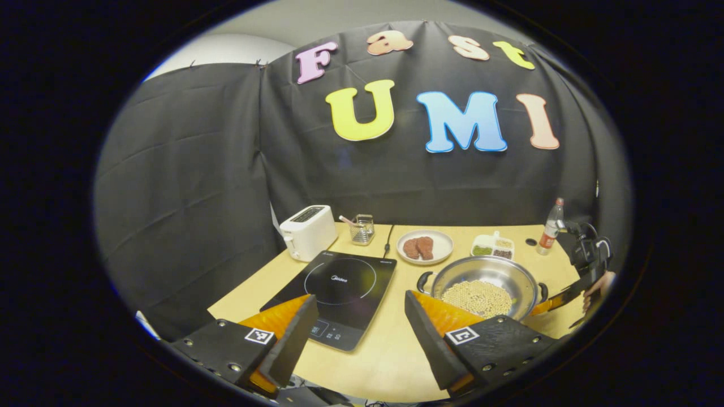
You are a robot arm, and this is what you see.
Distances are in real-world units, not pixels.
Find the distance between pixel [498, 259] and pixel [370, 124].
I get 80.8 cm.
Find the distance between pixel [393, 268] and pixel [420, 288].
I get 12.9 cm.
Find the distance between pixel [368, 278] and pixel [362, 266].
I get 6.4 cm.
So is pixel [420, 288] further from the camera than 22 cm, would you say? Yes or no?
yes
